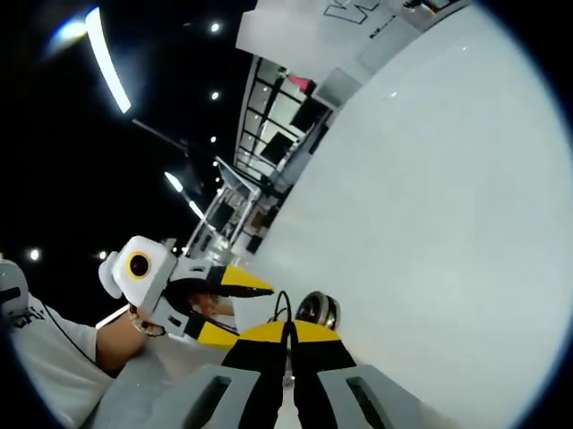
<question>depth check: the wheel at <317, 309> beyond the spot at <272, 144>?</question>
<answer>nope</answer>
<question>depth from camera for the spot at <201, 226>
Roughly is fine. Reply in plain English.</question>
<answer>In camera coordinates, the spot at <201, 226> has a depth of 5.2 meters.</answer>
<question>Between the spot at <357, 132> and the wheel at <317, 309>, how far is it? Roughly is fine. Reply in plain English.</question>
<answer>Straight-line distance, the wheel at <317, 309> to the spot at <357, 132>: 0.4 meters.</answer>
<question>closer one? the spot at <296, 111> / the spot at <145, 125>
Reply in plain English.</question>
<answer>From the camera's viewpoint, the closer of the spot at <296, 111> and the spot at <145, 125> is the spot at <145, 125>.</answer>
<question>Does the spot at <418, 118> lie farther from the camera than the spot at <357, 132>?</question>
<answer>nope</answer>
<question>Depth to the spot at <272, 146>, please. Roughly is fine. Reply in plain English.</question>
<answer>The image puts the spot at <272, 146> at a depth of 2.7 meters.</answer>
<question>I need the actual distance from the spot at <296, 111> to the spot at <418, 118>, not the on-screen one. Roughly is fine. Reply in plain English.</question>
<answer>The distance of the spot at <296, 111> from the spot at <418, 118> is about 3.6 meters.</answer>
